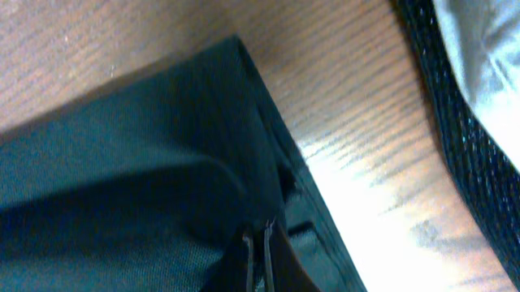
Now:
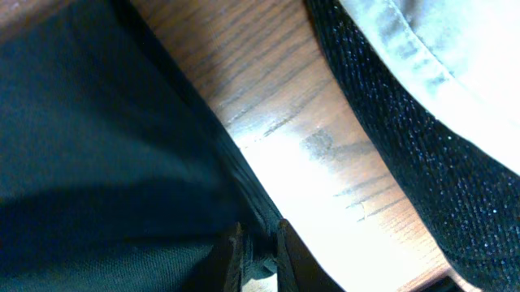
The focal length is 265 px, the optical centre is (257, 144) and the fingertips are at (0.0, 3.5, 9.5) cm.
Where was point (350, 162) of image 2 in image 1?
[456, 256]
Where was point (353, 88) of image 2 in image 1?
[468, 186]
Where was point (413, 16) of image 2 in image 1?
out of view
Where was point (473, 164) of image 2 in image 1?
out of view
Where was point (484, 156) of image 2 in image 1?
out of view
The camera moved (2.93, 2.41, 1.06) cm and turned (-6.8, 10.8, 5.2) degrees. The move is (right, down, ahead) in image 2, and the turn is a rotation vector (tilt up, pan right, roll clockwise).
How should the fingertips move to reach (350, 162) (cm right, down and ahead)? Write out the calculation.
Same point in image 1: (456, 256)
Lens distortion: small
With the camera's turn undone = (456, 256) rotated by (6.8, -10.8, -5.2) degrees = (388, 197)
Disparity in x = 388 - 350 = 38 px
Pixels from centre = 388 - 257 = 131 px
Depth = (focal length · move right - pixels from centre · move ahead) / disparity = (265 · 2.93 - 131 · 1.06) / 38 = (776.45 - 138.86) / 38 = 637.59 / 38 = 16.8 cm
Right of the camera = (x - centre x) · depth / focal length = (350 - 257) · 16.8 / 265 = 5.9 cm
Down from the camera = (y - centre y) · depth / focal length = (162 - 144) · 16.8 / 265 = 1.1 cm
Offset = (right, down, depth) - fingertips = (5.9, 1.1, 16.8) - (0.0, 3.5, 9.5) = (5.9, -2.4, 7.3) cm
Between the fingers? no
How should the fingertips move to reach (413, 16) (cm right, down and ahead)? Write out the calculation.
Same point in image 1: out of view, so can't triangulate
Depth by eye ≈ 8.6 cm
Right of the camera = (x - centre x) · depth / focal length = (413 - 257) · 8.6 / 265 = 5.1 cm
Down from the camera = (y - centre y) · depth / focal length = (16 - 144) · 8.6 / 265 = -4.2 cm
Offset = (right, down, depth) - fingertips = (5.1, -4.2, 8.6) - (0.0, 3.5, 9.5) = (5.1, -7.7, -0.9) cm
Between the fingers? no
